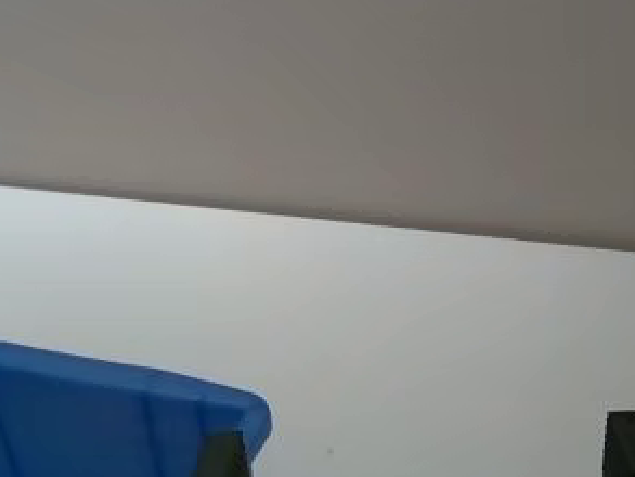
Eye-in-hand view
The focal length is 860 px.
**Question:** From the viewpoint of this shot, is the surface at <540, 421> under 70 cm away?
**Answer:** yes

